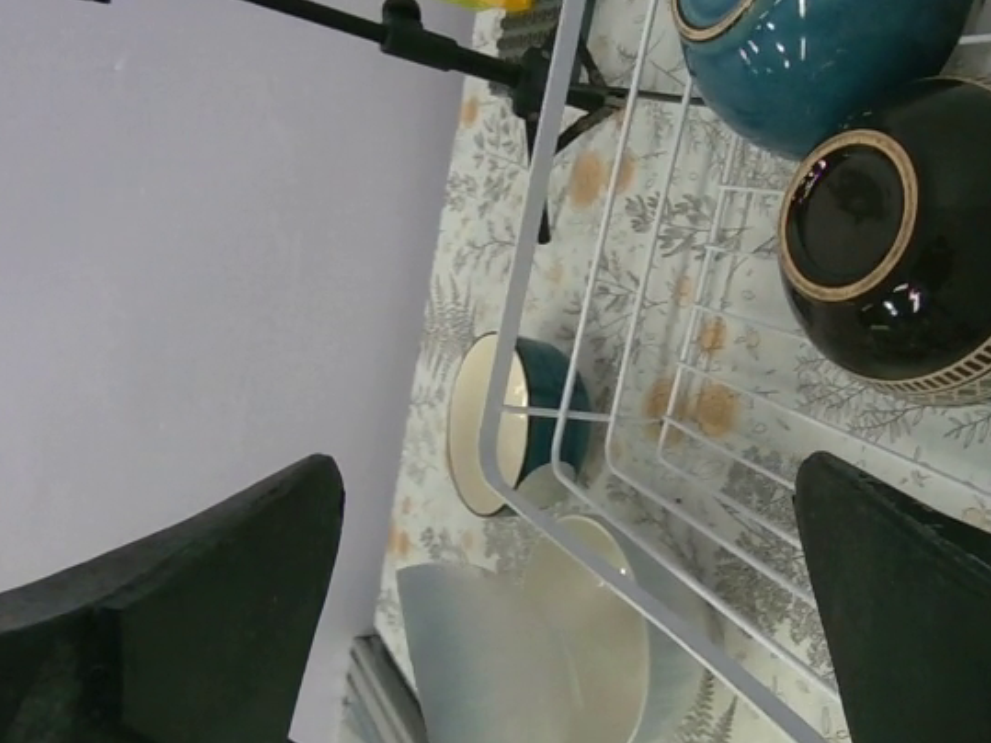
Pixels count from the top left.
Q1. What is the remaining forward travel for the fingers to reach the rack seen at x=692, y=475?
[1] 14.9cm
[2] 27.7cm
A1. 1

Q2. How far do the arm's fingertips sit from the teal bowl seen at x=820, y=10?
[1] 20.6cm
[2] 37.4cm
A2. 1

Q3. Tell me whether the rack sits left of the fingers.
[1] No
[2] Yes
A3. 1

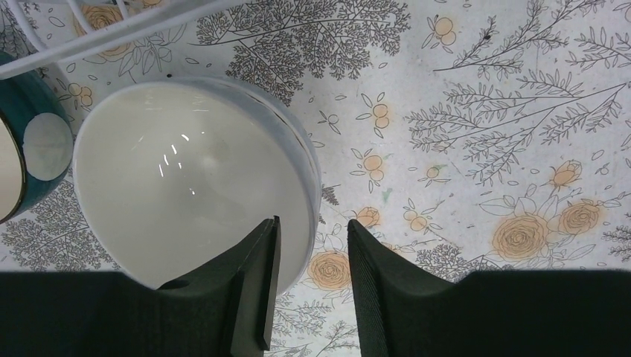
Q4. What is the remaining forward travel for the fingers to reach the teal bowl seen at x=36, y=134?
[1] 5.5cm
[2] 0.8cm
[3] 1.6cm
[4] 2.9cm
A4. 1

Q5. How far do the arm's fingertips sit from the white bowl seen at x=196, y=163?
[1] 5.9cm
[2] 8.9cm
[3] 3.9cm
A5. 2

Q6. Tell me whether the teal bowl seen at x=36, y=134 sits left of the fingers.
[1] Yes
[2] No
A6. 1

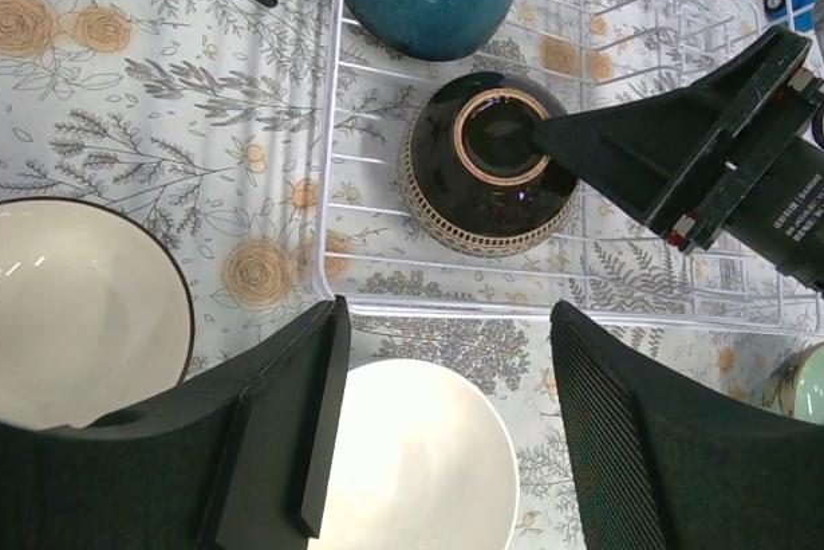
Q7. What is the remaining forward travel for the fingers to reach the white bowl seen at x=39, y=329?
[1] 3.0cm
[2] 0.7cm
[3] 6.3cm
[4] 1.4cm
A7. 3

Q8. Tell me whether the white bowl seen at x=39, y=329 sits left of the fingers.
[1] Yes
[2] No
A8. 1

